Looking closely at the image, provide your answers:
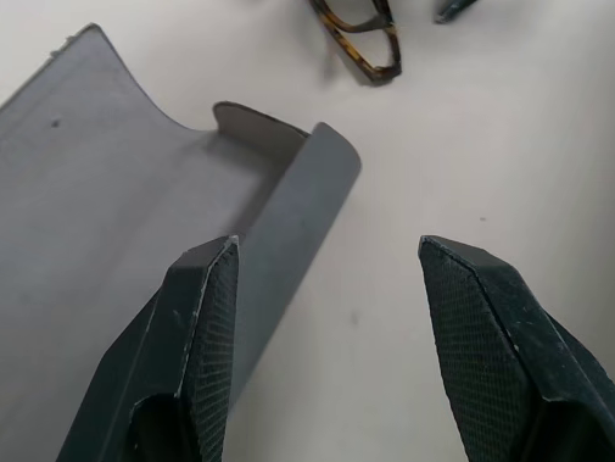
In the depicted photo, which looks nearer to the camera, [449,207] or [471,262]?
[471,262]

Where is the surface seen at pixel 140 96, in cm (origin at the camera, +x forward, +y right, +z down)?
(19.1, -6.8, -5.5)

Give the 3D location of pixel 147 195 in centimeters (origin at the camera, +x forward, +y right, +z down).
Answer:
(17.9, -6.0, -1.3)

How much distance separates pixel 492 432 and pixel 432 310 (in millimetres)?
33

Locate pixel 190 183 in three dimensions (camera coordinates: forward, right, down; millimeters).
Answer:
(181, -45, -18)

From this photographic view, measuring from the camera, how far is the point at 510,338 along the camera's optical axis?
6.8 cm

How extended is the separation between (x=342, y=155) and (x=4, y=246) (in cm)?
11.7

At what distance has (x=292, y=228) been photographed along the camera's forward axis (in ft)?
0.472

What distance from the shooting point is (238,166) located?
184 mm

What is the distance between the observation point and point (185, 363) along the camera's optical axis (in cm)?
6.3

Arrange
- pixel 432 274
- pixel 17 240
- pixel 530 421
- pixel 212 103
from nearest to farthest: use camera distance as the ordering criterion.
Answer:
pixel 530 421, pixel 432 274, pixel 17 240, pixel 212 103

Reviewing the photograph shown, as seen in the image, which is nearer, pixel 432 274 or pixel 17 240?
pixel 432 274

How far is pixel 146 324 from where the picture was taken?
0.070 m

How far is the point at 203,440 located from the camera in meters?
0.068

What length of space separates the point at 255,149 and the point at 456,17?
12.1cm

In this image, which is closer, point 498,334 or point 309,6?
point 498,334

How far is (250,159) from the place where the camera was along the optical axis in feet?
0.608

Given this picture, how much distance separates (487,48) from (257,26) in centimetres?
10.7

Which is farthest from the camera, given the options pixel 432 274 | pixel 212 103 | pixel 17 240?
pixel 212 103

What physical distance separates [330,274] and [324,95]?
0.084 meters

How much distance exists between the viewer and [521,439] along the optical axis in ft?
0.215

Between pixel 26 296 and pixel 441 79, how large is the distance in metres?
0.182

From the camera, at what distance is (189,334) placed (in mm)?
67
